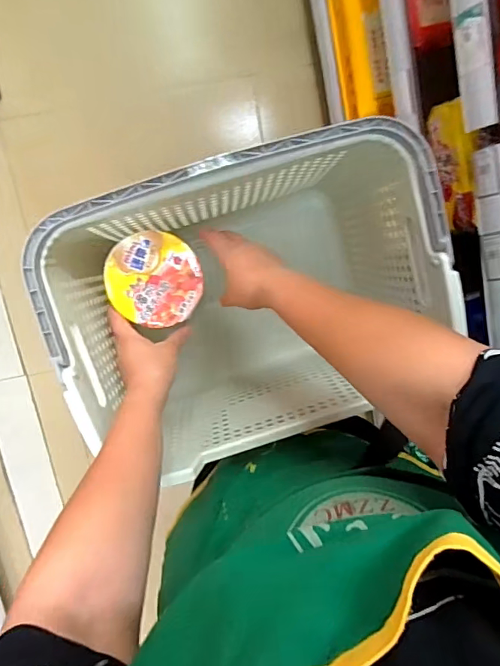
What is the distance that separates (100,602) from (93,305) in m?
0.32

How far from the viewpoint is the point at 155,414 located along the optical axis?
0.46 metres

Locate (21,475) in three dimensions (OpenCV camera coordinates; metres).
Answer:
(-0.584, 0.363, 1.221)

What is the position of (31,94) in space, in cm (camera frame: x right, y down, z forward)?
(-48.3, -52.7, 105.6)

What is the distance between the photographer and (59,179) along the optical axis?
1.12 m

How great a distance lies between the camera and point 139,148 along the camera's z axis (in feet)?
3.81

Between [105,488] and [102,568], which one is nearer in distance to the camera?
[102,568]

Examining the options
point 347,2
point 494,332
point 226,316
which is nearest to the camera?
point 494,332

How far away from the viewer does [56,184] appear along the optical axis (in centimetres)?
112.4

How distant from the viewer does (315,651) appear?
0.18 meters

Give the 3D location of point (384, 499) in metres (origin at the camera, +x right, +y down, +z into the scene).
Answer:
(0.094, 0.116, 0.333)

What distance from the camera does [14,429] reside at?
1221 mm

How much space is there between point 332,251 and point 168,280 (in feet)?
0.93

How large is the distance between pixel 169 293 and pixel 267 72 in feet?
2.58

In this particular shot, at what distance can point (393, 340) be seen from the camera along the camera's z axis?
31.6 cm

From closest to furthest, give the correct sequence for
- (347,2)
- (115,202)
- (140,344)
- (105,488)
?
(105,488) → (115,202) → (140,344) → (347,2)

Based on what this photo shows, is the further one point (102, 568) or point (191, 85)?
point (191, 85)

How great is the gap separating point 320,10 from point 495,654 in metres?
1.09

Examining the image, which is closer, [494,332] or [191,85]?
[494,332]

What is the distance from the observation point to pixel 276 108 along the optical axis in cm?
111.4

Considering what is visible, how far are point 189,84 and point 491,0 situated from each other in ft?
2.47

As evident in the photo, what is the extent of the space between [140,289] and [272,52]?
0.81 metres

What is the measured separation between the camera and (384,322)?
0.32m
